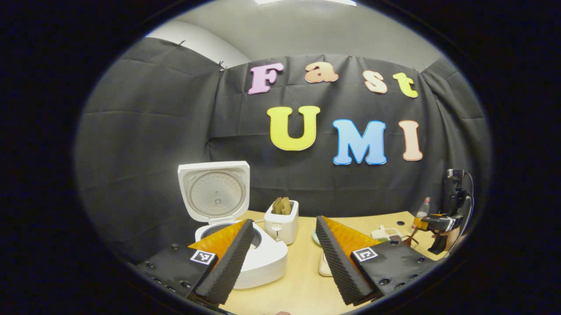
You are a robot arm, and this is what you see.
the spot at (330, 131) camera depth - 88.3 cm.
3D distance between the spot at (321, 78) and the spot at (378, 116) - 54.2 cm.
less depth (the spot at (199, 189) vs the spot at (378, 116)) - The spot at (199, 189).
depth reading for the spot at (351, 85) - 80.0 cm.
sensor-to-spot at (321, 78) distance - 88.8 cm.
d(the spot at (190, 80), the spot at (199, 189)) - 107.8 cm.
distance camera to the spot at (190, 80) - 81.6 cm.
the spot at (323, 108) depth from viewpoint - 88.7 cm.
